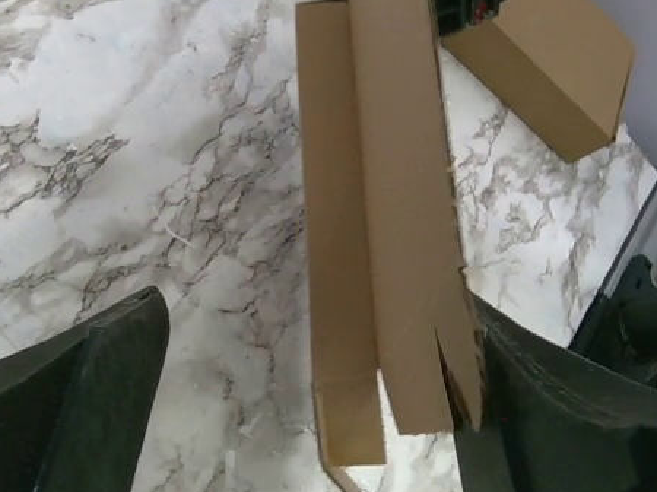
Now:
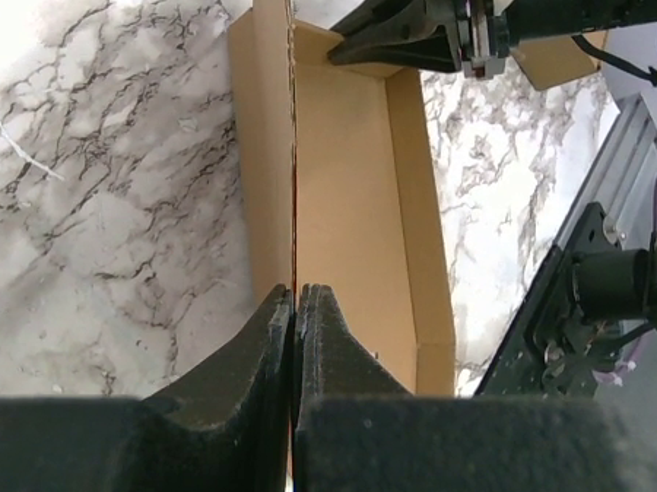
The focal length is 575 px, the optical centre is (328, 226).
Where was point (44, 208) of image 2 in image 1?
[184, 266]
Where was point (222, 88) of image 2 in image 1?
[298, 182]
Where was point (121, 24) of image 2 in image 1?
[229, 146]
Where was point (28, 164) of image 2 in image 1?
[174, 238]
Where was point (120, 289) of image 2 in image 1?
[234, 320]
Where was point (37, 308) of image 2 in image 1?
[181, 331]
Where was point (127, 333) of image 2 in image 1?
[239, 351]
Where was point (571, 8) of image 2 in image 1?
moved
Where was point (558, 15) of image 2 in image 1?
moved
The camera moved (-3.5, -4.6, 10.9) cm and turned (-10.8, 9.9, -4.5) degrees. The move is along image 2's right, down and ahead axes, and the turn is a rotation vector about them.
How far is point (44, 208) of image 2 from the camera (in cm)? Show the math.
Same point in image 1: (184, 266)
Lens distortion: small
With the camera's turn undone = (184, 266) rotated by (10.8, -9.9, 4.5) degrees = (72, 140)
Disparity in y = 140 - 208 = -68 px
Pixels from centre = 140 - 226 = -86 px
Depth = (focal length · move down - pixels from centre · move ahead) / disparity = (575 · (-4.6) - (-86) · 10.9) / (-68) = (-2645 - (-937.4)) / (-68) = -1707.6 / (-68) = 25.1 cm
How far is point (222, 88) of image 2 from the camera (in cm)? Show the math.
Same point in image 1: (298, 182)
Lens distortion: small
With the camera's turn undone = (298, 182) rotated by (10.8, -9.9, 4.5) degrees = (202, 61)
Disparity in y = 61 - 88 = -27 px
Pixels from centre = 61 - 226 = -165 px
Depth = (focal length · move down - pixels from centre · move ahead) / disparity = (575 · (-4.6) - (-165) · 10.9) / (-27) = (-2645 - (-1798.5)) / (-27) = -846.5 / (-27) = 31.4 cm
